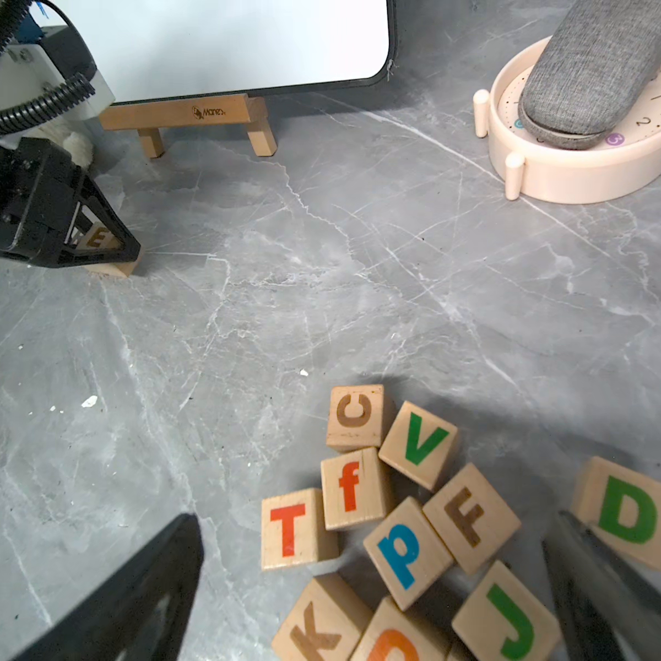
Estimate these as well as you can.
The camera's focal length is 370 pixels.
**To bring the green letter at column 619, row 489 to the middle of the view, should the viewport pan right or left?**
right

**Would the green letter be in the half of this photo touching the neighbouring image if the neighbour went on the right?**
yes

